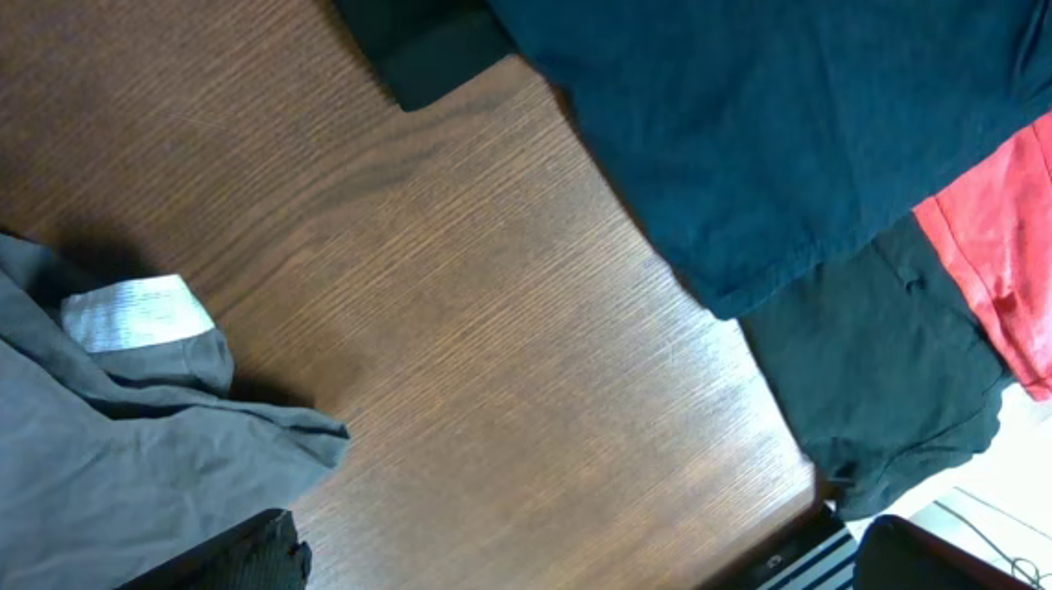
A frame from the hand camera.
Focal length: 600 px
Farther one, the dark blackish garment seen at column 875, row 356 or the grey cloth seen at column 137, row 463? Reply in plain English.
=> The dark blackish garment is the more distant one.
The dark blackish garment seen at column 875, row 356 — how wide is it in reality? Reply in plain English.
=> 119 millimetres or so.
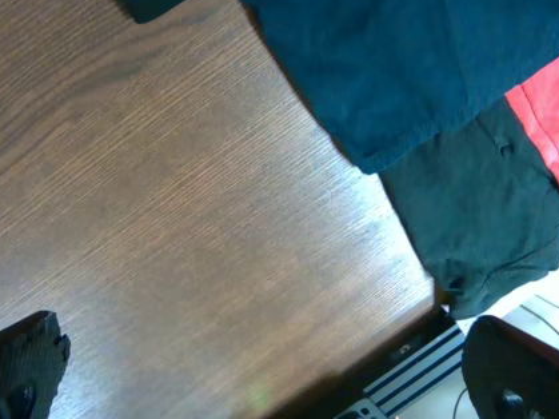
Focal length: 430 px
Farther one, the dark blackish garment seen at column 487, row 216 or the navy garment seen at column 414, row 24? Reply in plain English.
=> The dark blackish garment is the more distant one.
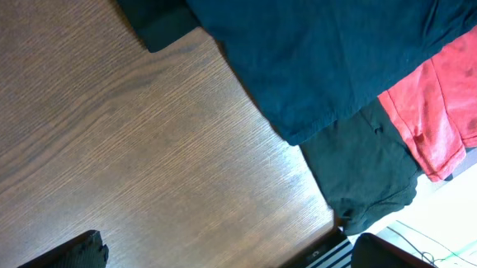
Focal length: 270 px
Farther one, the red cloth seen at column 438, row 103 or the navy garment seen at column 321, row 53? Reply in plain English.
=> The red cloth is the more distant one.
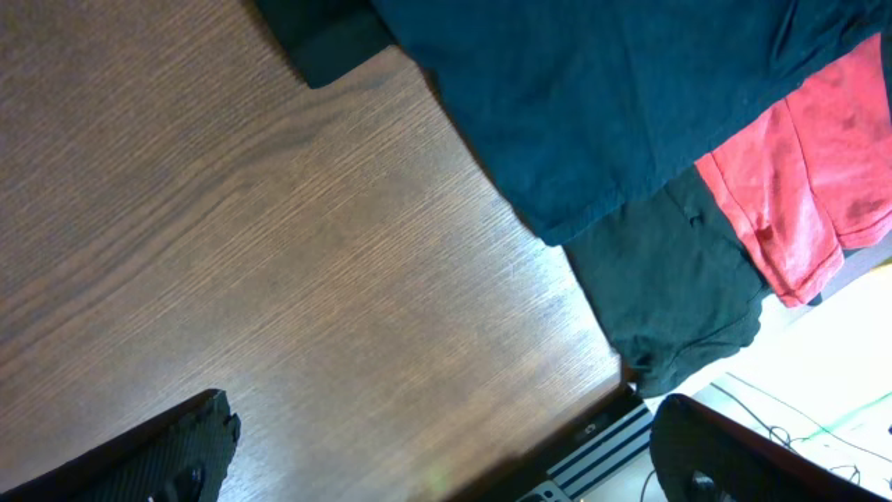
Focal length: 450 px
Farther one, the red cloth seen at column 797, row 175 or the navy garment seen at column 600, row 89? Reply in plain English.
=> The red cloth is the more distant one.
